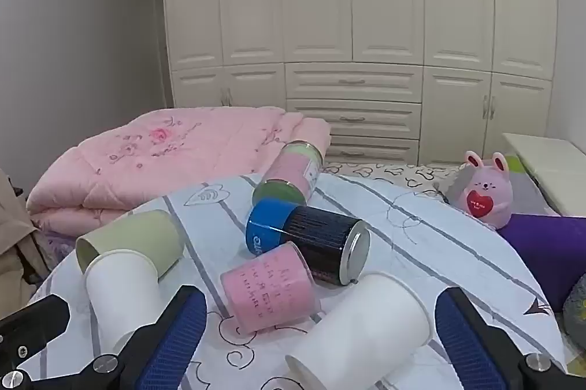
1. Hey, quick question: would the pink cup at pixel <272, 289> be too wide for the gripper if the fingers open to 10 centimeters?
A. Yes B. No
B.
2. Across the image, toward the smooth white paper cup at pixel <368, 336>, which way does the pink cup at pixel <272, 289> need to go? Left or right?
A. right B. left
A.
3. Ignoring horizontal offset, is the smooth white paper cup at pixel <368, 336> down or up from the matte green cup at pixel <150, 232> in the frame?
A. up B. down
B.
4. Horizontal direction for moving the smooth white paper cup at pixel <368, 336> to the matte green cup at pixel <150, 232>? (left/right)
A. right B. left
B.
